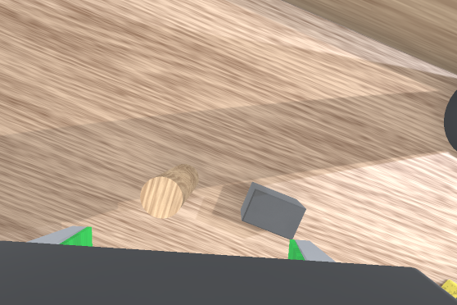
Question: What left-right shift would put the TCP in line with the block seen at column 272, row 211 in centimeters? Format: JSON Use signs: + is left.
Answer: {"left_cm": -5.2}

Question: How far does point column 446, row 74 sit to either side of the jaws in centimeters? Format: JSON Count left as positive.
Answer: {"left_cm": -23.2}

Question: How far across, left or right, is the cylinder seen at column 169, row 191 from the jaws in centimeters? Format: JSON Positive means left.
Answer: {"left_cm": 3.1}

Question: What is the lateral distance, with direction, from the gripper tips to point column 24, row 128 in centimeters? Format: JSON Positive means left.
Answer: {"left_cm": 21.1}

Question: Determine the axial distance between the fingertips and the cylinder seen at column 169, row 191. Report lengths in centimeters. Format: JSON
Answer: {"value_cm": 8.2}

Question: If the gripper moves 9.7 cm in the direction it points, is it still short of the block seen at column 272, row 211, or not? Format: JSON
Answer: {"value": true}

